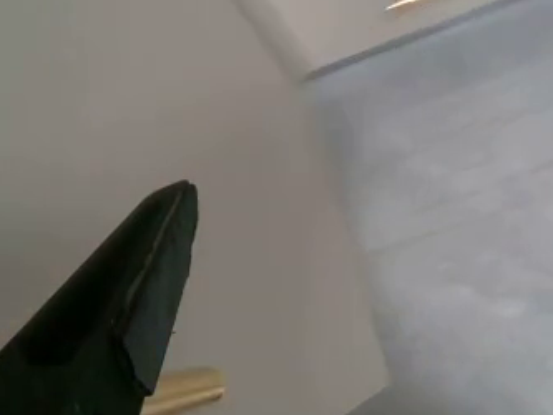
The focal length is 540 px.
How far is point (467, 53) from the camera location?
70.0 cm

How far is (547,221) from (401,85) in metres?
0.265

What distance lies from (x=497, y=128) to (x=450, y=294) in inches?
8.73

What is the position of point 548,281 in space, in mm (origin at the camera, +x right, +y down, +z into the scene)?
(322, 88, 603)

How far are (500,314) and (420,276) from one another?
10.7cm

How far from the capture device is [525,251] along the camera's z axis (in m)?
0.621

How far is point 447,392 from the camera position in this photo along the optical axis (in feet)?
2.041

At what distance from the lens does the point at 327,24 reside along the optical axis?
0.589 meters

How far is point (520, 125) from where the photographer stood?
2.152ft

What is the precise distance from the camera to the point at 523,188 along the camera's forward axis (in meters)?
0.638

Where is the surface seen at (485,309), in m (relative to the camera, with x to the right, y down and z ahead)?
(0.252, 0.124, 0.625)

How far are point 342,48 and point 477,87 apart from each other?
0.192 meters

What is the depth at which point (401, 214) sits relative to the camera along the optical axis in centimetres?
69.2

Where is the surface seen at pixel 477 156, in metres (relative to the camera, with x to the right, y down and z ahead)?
(0.258, -0.066, 0.669)

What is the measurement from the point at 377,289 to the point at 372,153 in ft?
0.596

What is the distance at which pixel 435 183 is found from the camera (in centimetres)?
68.2

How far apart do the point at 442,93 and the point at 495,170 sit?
0.127m

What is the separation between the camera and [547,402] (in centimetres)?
57.6
